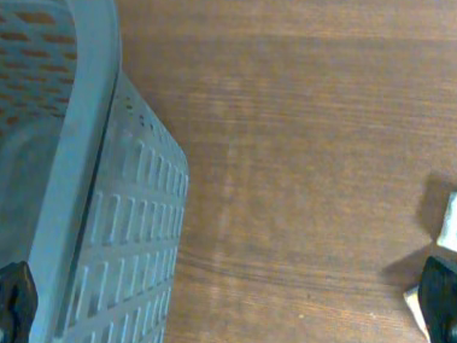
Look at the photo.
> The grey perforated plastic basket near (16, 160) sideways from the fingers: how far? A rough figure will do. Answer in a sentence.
To be in line with the grey perforated plastic basket, the fingertips should slide 25 centimeters to the left.
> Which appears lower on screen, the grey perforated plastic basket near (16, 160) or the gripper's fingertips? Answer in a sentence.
The gripper's fingertips are lower in the frame.
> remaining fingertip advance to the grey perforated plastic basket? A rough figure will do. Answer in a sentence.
Looking down the gripper's axis, the fingertips are behind the grey perforated plastic basket by 33 centimeters.
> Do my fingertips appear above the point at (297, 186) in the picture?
No.
